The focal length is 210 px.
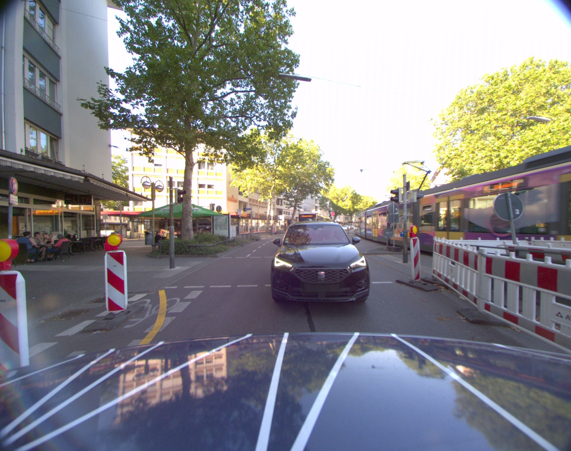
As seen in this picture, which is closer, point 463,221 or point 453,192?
point 463,221

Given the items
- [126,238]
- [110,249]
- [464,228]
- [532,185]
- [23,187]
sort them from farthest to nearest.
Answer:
[126,238]
[110,249]
[23,187]
[464,228]
[532,185]

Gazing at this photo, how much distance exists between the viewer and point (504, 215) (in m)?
4.32

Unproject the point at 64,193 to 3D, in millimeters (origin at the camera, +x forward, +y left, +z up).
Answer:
(11972, 12620, 1820)

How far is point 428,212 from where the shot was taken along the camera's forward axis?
9734 mm

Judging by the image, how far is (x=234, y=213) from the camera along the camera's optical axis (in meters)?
30.6

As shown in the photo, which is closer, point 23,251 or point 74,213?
point 23,251

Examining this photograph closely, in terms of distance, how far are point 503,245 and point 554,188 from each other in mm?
1918

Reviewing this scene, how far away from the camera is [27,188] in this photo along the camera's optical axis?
31.5ft

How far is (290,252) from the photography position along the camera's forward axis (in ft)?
14.9

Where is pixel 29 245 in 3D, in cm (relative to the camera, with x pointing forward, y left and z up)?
(818, 998, -78)

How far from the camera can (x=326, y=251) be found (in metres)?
4.44

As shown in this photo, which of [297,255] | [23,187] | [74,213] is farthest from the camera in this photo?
[74,213]

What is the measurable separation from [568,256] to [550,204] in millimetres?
2223

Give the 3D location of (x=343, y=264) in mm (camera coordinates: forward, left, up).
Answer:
(3675, -1035, -692)

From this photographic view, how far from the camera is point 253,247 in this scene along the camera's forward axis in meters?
15.5

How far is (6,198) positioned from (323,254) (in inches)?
304

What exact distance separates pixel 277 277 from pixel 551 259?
6076 mm

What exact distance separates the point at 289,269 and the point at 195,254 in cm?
813

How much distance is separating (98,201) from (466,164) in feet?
140

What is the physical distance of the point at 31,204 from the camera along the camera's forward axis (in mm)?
9831

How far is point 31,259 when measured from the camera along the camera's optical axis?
840 centimetres

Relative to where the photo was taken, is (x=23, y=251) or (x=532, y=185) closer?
(x=532, y=185)
